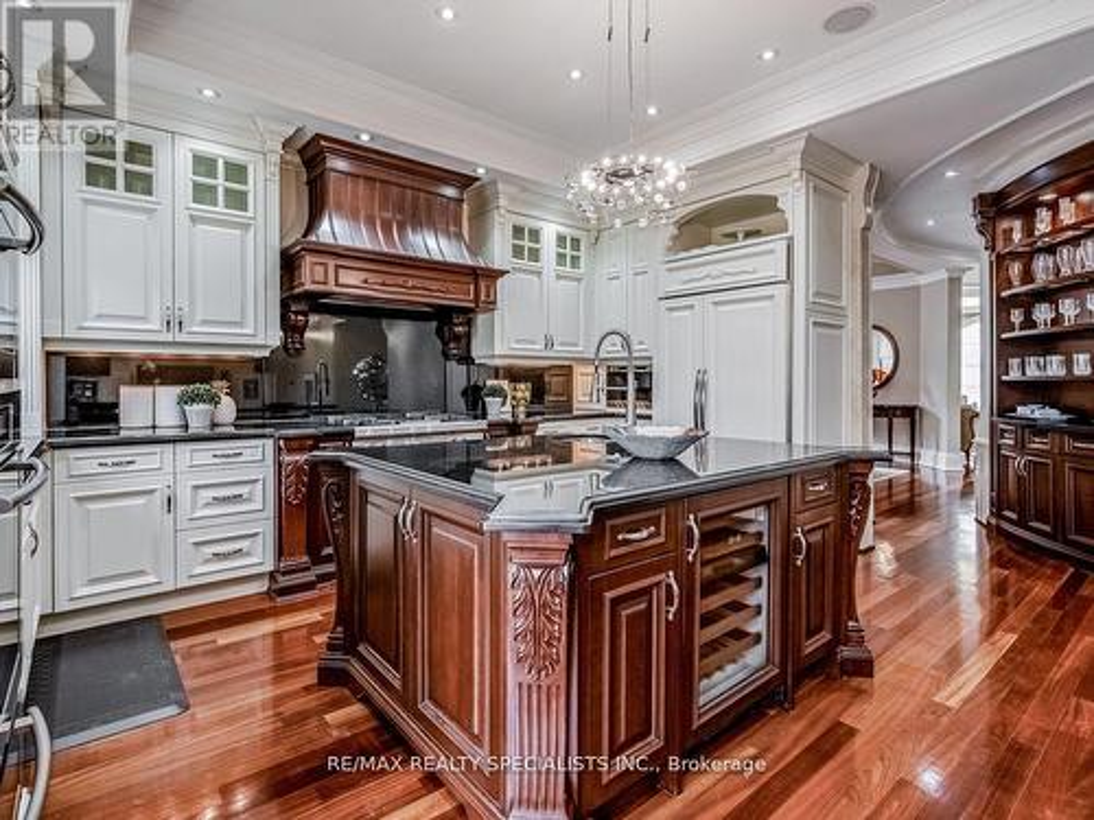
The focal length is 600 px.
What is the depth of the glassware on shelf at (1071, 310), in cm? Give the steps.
Edge pixels: (1070, 295), (1070, 325)
True size ≈ 21.9 cm
Size in the image = 325 − 295 = 30 px
Depth = focal length × true size ÷ size in the image = 600 × 21.9 ÷ 30 = 438.0 cm
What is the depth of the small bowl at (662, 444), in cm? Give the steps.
Edge pixels: (605, 434), (706, 436)
True size ≈ 35.2 cm
Size in the image = √((706 − 605)² + (436 − 434)²) = 101 px
Depth = focal length × true size ÷ size in the image = 600 × 35.2 ÷ 101 = 209.1 cm
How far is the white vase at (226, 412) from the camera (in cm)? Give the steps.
Edge pixels: (225, 394), (225, 426)
True size ≈ 18.9 cm
Size in the image = 426 − 394 = 32 px
Depth = focal length × true size ÷ size in the image = 600 × 18.9 ÷ 32 = 354.4 cm
